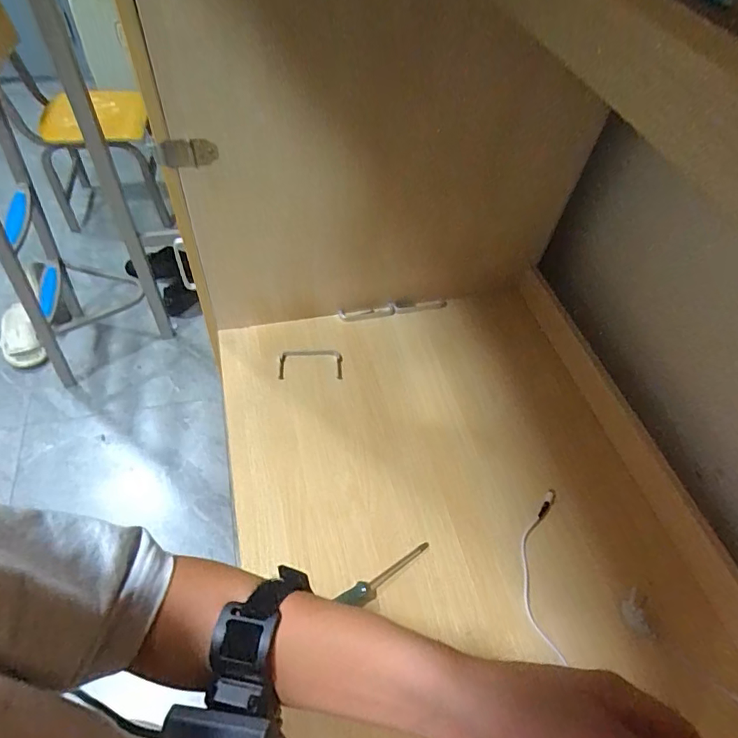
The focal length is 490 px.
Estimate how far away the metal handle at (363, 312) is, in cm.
89.1
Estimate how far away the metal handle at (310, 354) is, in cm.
81.8
